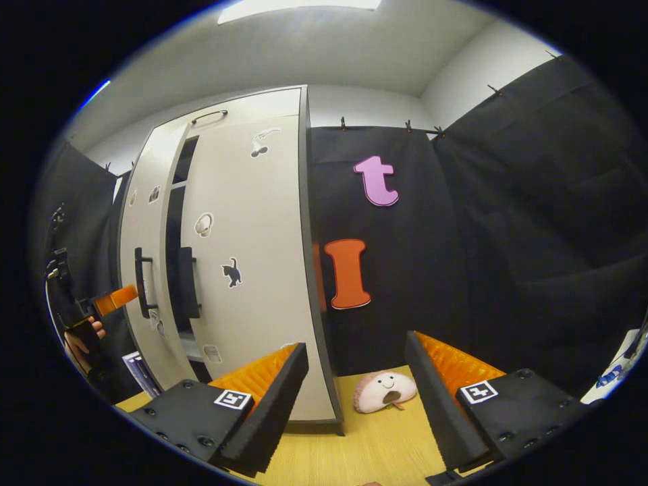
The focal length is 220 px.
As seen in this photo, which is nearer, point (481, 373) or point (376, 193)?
point (481, 373)

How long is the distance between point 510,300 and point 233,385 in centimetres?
98.8

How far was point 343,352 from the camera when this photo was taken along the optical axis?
808 mm

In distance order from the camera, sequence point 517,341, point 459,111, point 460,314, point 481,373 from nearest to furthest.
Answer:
point 481,373
point 517,341
point 460,314
point 459,111

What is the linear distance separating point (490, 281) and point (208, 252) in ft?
3.335

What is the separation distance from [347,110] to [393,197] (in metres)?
1.215

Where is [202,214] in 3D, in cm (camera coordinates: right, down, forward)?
(-25.4, -6.6, 39.6)

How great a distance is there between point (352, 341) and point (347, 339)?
2.2 cm

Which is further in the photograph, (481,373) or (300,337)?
(300,337)

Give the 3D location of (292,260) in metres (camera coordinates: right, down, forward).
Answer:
(-0.055, 0.035, 0.373)

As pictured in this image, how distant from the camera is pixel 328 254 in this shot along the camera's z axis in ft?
2.808

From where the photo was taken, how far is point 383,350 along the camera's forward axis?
80.7cm

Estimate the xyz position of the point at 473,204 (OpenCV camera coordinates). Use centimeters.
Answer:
(67.8, -20.6, 80.1)

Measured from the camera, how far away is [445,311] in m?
0.814

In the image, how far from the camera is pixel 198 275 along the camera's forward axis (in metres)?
0.374

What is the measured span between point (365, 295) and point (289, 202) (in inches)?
23.54

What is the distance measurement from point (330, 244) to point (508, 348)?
969mm

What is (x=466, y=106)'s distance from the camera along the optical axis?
1088 mm

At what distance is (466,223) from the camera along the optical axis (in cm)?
84.1

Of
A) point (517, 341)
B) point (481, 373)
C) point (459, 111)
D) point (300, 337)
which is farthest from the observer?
point (459, 111)

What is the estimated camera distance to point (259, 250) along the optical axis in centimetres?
37.7

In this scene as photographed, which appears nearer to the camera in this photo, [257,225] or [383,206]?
[257,225]

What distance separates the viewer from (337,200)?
89.5cm
